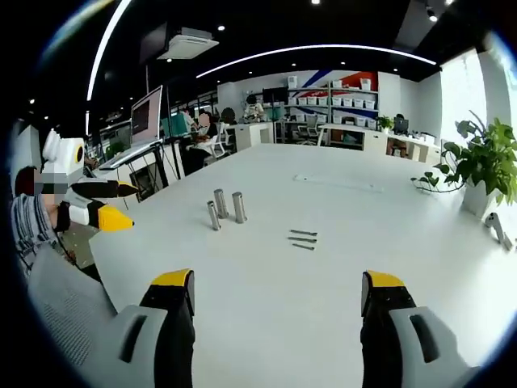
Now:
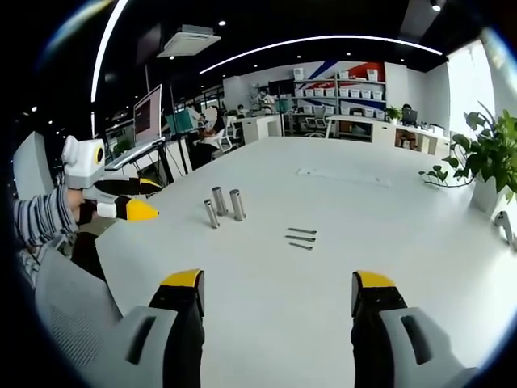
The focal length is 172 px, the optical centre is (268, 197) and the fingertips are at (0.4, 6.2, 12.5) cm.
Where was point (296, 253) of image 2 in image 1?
[298, 253]
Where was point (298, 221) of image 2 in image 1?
[298, 224]
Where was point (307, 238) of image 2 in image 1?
[308, 240]
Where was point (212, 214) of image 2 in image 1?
[214, 216]
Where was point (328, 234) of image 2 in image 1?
[328, 235]
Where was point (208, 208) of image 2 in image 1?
[210, 210]
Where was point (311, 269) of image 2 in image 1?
[313, 269]
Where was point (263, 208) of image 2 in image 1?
[263, 211]
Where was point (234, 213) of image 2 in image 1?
[235, 216]
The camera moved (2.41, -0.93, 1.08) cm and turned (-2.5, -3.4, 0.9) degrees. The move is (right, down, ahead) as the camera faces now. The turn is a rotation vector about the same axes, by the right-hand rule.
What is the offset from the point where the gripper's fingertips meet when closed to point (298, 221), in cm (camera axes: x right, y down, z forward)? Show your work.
In image 1: (298, 224)
Lens distortion: small
With the camera's turn undone = (298, 224) rotated by (2.5, 3.4, -0.9) degrees = (309, 216)
Disparity in x = 309 - 298 = 11 px
Pixels from centre = 309 - 268 = 41 px
Depth = (focal length · move right - pixels from centre · move ahead) / disparity = (172 · 2.41 - 41 · 1.08) / 11 = (414.52 - 44.28) / 11 = 370.24 / 11 = 33.7 cm
Right of the camera = (x - centre x) · depth / focal length = (298 - 268) · 33.7 / 172 = 5.9 cm
Down from the camera = (y - centre y) · depth / focal length = (221 - 197) · 33.7 / 172 = 4.7 cm
Offset = (right, down, depth) - fingertips = (5.9, 4.7, 33.7) - (0.4, 6.2, 12.5) = (5.5, -1.5, 21.2) cm
Between the fingers? no
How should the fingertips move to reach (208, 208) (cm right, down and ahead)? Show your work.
In image 1: (210, 210)
Lens distortion: too large to triangulate
Estimated depth ≈ 31.8 cm
Right of the camera ≈ -11.8 cm
Down from the camera ≈ 2.2 cm
Offset = (right, down, depth) - fingertips = (-11.8, 2.2, 31.8) - (0.4, 6.2, 12.5) = (-12.2, -4.0, 19.3) cm
Between the fingers? no
